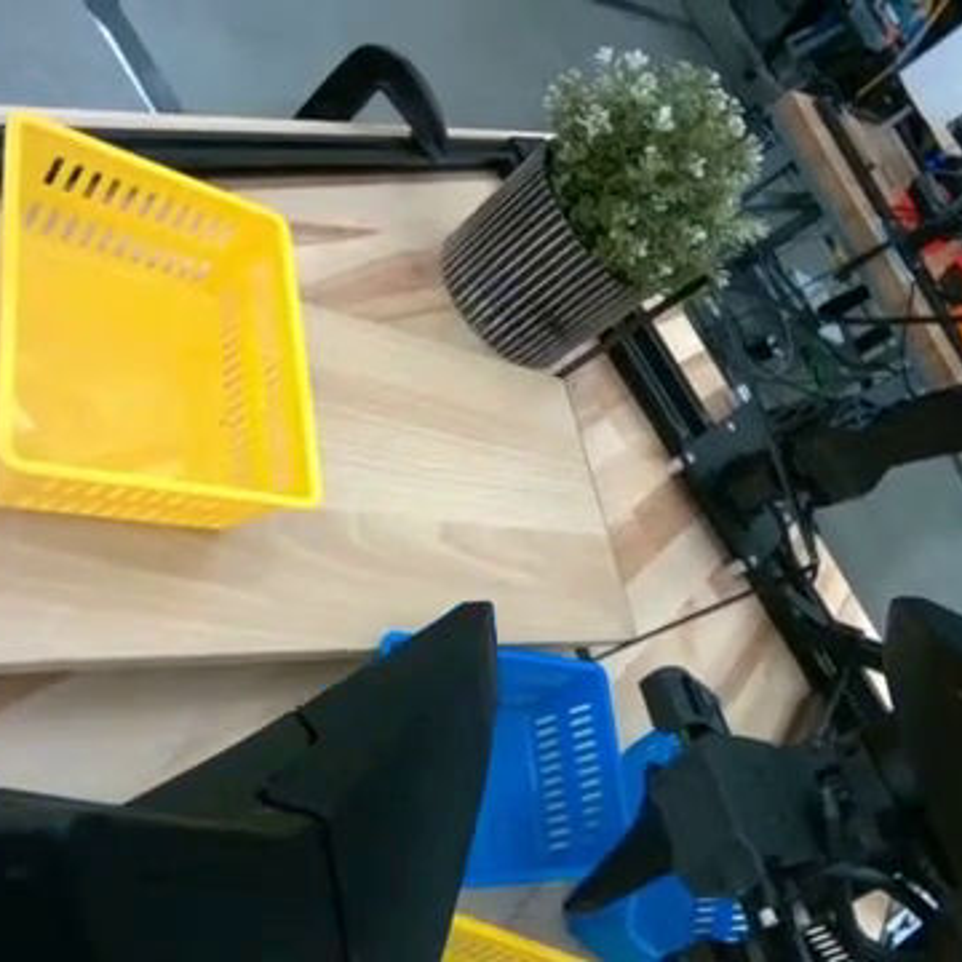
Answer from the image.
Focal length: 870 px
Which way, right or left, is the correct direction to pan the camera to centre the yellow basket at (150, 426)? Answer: left
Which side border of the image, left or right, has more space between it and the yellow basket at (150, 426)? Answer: right
